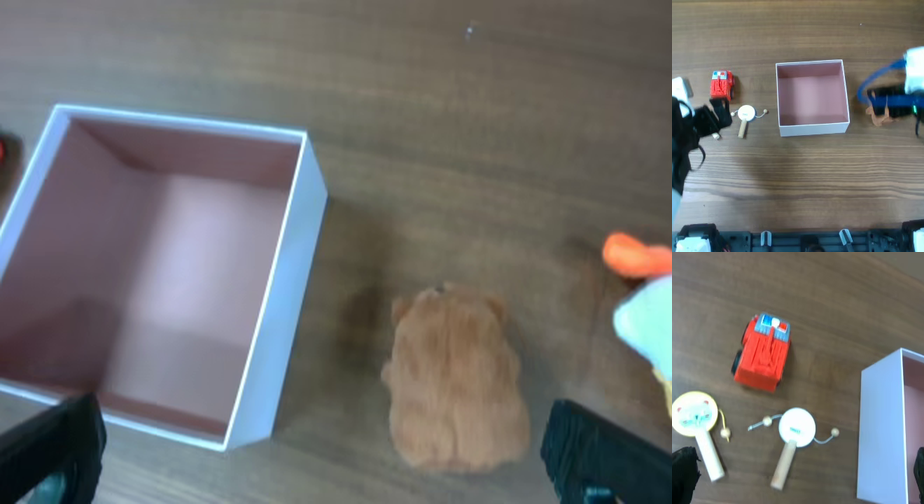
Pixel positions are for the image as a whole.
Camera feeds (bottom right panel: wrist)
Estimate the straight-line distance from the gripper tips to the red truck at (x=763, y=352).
16.9 cm
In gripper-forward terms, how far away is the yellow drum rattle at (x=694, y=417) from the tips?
13.9 cm
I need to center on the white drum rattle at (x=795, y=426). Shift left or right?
left
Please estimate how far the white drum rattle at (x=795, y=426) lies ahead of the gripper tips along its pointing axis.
16.7 cm
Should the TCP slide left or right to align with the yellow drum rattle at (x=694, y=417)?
left
